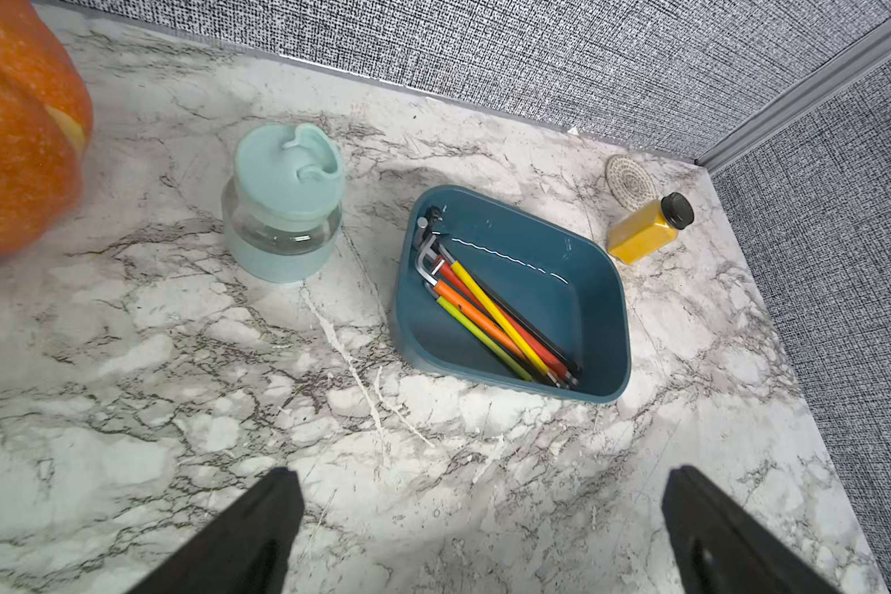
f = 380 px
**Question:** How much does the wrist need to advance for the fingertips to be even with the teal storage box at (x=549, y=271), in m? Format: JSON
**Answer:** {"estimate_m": 0.339}

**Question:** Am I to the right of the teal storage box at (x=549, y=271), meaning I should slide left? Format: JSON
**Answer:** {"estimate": false}

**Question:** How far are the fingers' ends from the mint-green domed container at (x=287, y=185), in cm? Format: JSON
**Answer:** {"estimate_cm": 20.9}

